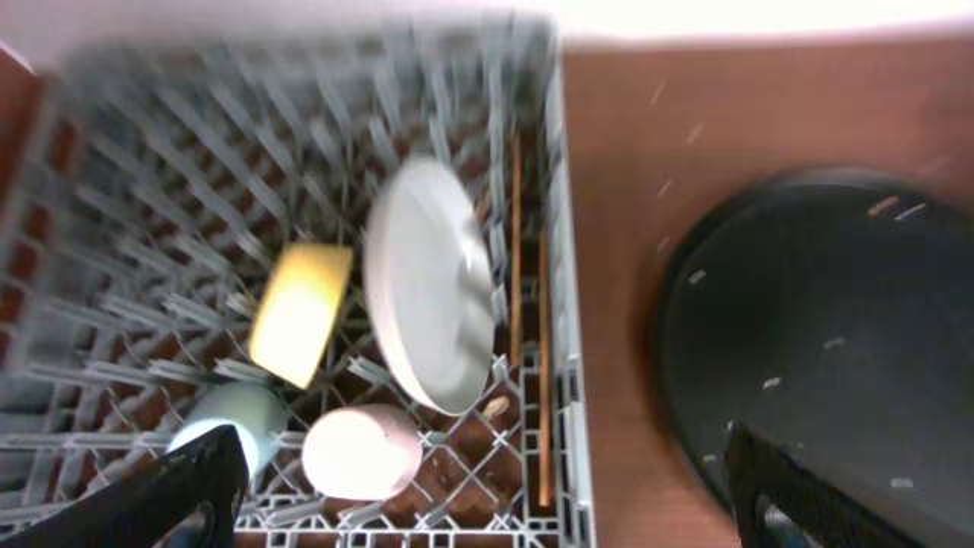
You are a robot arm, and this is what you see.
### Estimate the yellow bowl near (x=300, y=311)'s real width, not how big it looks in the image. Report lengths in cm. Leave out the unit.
5.9

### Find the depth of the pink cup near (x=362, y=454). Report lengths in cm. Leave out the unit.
33.1

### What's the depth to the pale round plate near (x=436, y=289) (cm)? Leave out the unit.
38.6

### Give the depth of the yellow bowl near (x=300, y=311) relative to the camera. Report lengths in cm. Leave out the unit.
37.0

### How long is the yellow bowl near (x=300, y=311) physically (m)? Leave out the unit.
0.106

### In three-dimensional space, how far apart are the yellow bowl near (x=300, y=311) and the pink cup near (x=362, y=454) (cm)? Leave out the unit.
11.6

